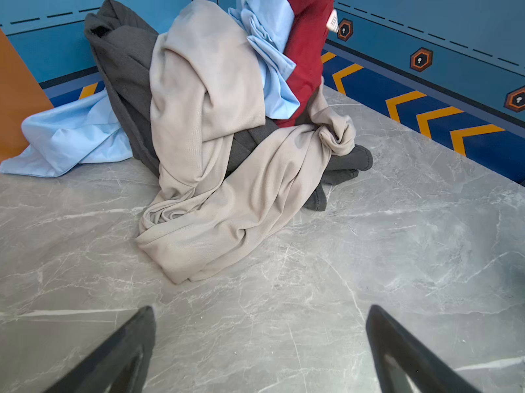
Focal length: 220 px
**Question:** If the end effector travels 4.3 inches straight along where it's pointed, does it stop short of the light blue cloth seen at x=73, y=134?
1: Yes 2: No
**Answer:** 1

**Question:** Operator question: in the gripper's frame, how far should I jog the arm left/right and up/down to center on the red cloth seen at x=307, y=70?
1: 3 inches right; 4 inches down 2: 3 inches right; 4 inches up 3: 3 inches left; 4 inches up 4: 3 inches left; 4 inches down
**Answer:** 2

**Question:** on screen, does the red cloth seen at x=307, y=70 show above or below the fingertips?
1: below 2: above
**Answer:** 2

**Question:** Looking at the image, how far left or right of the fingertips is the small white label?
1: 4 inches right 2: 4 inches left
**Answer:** 1

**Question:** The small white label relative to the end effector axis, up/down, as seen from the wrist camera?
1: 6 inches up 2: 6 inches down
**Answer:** 1

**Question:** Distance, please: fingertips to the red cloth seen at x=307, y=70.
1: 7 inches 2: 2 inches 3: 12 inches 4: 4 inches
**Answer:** 3

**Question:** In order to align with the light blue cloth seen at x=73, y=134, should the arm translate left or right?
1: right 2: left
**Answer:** 2

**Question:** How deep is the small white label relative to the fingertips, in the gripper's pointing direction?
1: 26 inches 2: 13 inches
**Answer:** 2

